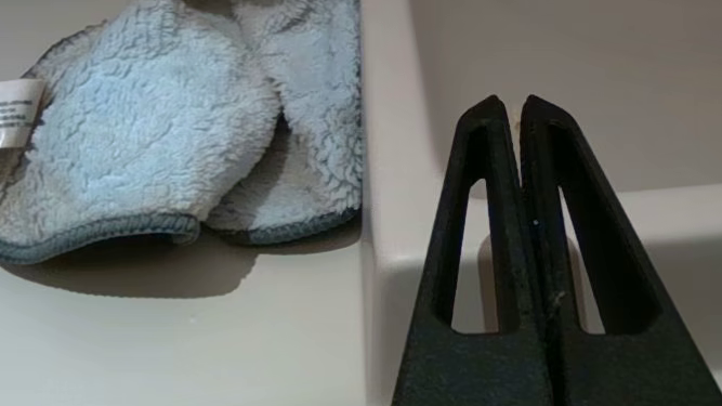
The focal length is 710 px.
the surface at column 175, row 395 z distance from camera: 198 millimetres
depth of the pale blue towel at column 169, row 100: 203 millimetres
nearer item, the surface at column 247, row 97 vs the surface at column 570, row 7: the surface at column 247, row 97
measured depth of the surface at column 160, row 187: 195 millimetres
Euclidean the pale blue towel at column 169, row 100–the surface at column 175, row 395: 80 millimetres
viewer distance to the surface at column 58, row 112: 210 millimetres
